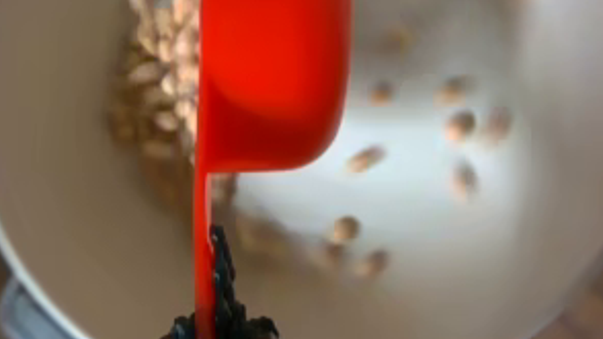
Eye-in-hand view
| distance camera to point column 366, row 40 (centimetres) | 21 |
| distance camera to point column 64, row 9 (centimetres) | 19 |
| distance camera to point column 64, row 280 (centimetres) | 17 |
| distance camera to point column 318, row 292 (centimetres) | 20 |
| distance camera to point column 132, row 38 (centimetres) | 22 |
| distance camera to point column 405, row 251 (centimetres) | 20 |
